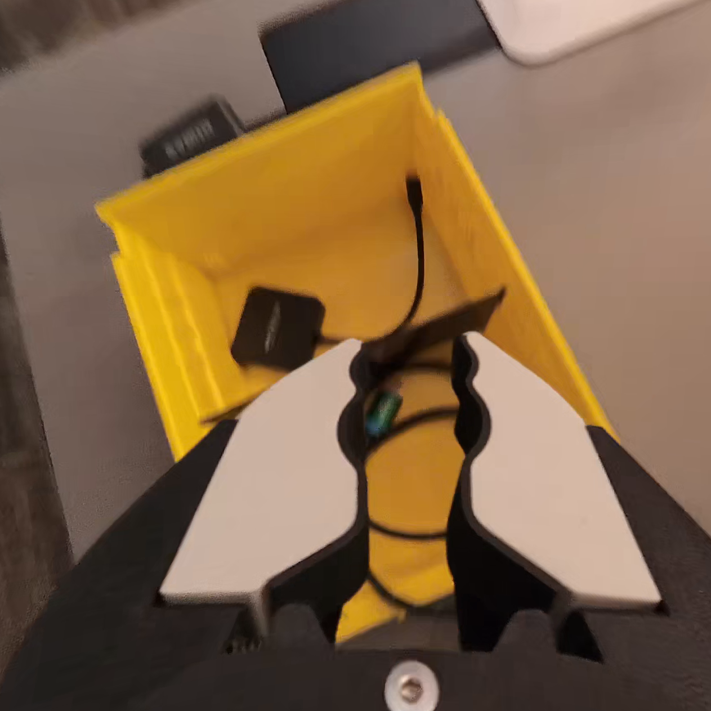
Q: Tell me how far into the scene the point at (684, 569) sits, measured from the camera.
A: Roughly 5.9 cm
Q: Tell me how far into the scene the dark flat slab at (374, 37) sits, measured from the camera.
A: Roughly 41.4 cm
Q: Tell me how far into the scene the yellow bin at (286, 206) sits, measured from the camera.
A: Roughly 34.3 cm
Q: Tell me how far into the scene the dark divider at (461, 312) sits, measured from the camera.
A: Roughly 26.8 cm
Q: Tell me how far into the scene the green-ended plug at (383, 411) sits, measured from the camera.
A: Roughly 31.9 cm
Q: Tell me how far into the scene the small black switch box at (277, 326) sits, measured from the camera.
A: Roughly 35.4 cm
